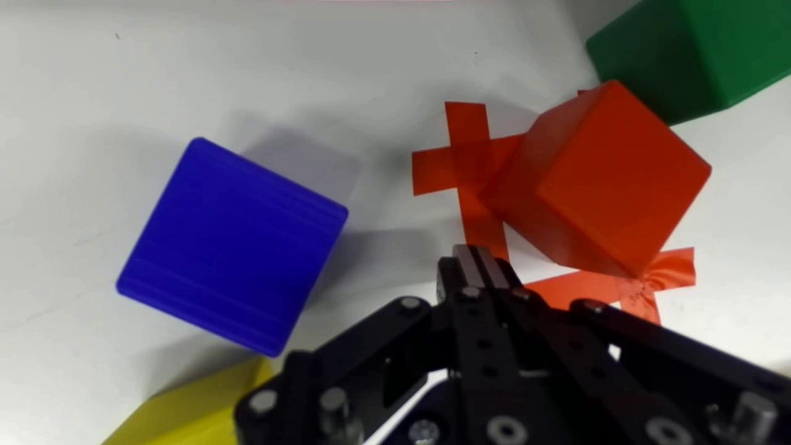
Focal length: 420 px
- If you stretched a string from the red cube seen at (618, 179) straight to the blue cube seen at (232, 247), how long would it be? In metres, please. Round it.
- 0.12 meters.
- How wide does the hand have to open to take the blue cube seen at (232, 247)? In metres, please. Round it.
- 0.05 meters.
